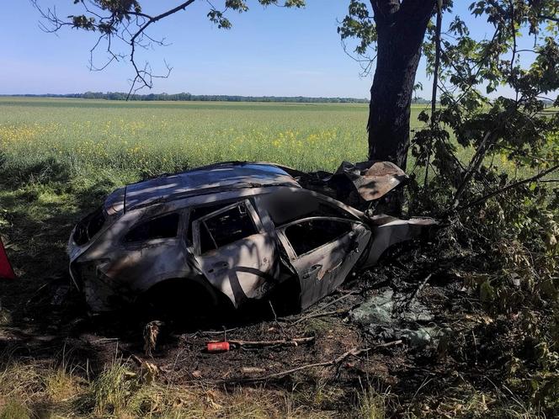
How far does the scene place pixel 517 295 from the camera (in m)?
3.64

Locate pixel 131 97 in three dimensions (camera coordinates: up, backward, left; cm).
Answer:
(228, -871, 300)

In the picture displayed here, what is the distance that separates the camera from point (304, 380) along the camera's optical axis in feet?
12.7

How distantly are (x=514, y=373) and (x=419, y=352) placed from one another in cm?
94

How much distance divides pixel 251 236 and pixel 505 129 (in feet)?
14.3

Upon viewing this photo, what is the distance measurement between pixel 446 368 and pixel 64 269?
16.8ft

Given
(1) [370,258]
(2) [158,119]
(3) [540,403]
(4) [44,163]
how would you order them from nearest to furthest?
(3) [540,403] → (1) [370,258] → (4) [44,163] → (2) [158,119]

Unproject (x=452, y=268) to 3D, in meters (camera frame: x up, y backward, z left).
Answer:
(-0.85, -6.17, -2.49)

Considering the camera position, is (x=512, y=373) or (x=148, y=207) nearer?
(x=512, y=373)

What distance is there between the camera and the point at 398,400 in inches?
138

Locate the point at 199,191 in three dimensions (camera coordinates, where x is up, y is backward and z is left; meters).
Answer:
(0.19, -4.52, 0.85)

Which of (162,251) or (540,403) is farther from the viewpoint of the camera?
(162,251)

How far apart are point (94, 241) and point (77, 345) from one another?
3.49ft

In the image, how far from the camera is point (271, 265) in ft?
14.7

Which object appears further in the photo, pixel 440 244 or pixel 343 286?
pixel 440 244

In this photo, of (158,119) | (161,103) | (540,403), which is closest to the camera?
(540,403)

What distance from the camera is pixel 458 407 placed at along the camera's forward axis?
125 inches

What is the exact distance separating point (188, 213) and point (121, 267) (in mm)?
812

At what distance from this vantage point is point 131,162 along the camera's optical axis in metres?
12.6

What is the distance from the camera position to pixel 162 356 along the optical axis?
4188 millimetres

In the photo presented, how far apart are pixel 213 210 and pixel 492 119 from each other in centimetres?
457

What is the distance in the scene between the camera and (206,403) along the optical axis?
3.47m

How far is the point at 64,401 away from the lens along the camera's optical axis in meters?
3.34
